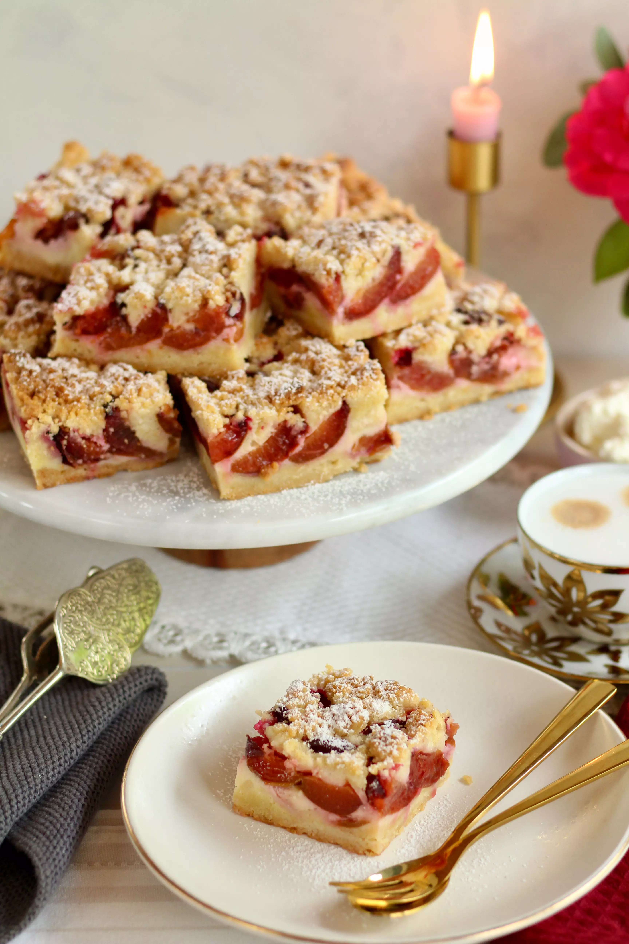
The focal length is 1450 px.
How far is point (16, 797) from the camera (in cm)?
55.8
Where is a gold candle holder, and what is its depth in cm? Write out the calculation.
Pixel: (473, 181)
Edge pixels: (472, 141), (473, 264)
Span in pixels = sqrt((473 - 472)^2 + (264 - 141)^2) = 123 px
Physical span: about 7.0 cm
Distance from the camera = focal length * physical span / span in pixels = 1450 * 7.0 / 123 = 82.5 cm
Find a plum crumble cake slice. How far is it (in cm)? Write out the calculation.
Pixel: (344, 760)
Edge pixels: (237, 783), (454, 737)
Span in pixels = sqrt((454 - 237)^2 + (783 - 737)^2) = 222 px
Physical span: about 8.2 cm
Distance from the camera = focal length * physical span / span in pixels = 1450 * 8.2 / 222 = 53.6 cm
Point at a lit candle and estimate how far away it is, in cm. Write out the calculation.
Pixel: (478, 91)
Edge pixels: (473, 140), (486, 10)
Span in pixels = sqrt((486 - 473)^2 + (140 - 10)^2) = 131 px
Physical span: about 7.2 cm
Distance from the camera = focal length * physical span / span in pixels = 1450 * 7.2 / 131 = 79.7 cm
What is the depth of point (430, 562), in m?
0.717
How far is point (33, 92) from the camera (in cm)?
86.5
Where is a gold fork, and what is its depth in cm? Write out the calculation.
Pixel: (494, 793)
Edge pixels: (353, 895), (613, 685)
Span in pixels = sqrt((613 - 353)^2 + (895 - 685)^2) = 334 px
Physical span: about 12.8 cm
Distance from the camera = focal length * physical span / span in pixels = 1450 * 12.8 / 334 = 55.6 cm
